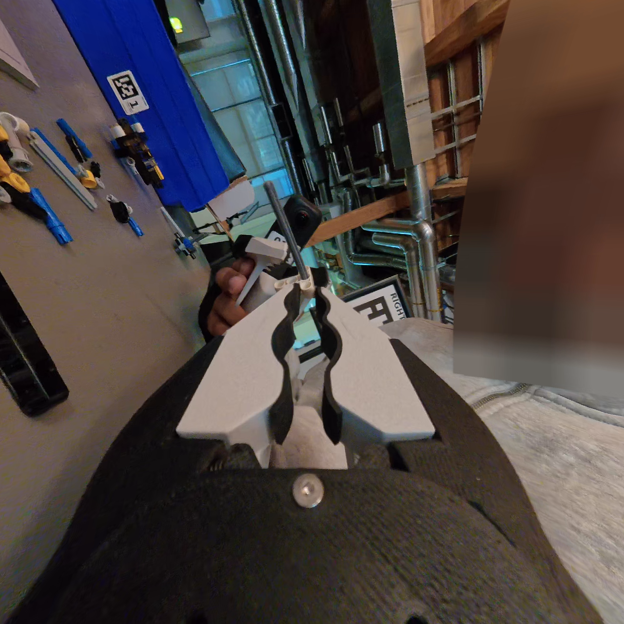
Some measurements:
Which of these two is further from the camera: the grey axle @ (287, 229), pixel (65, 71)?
pixel (65, 71)
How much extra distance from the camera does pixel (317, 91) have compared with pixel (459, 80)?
approx. 140.7 cm
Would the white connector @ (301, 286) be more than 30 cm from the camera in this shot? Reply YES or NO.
NO
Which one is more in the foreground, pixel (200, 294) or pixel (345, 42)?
pixel (200, 294)
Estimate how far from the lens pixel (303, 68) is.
approx. 394.3 cm
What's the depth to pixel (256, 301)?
approx. 24.7 cm
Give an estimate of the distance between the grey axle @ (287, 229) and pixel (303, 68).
approx. 526.4 cm
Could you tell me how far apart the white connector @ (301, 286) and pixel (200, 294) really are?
approx. 27.7 cm
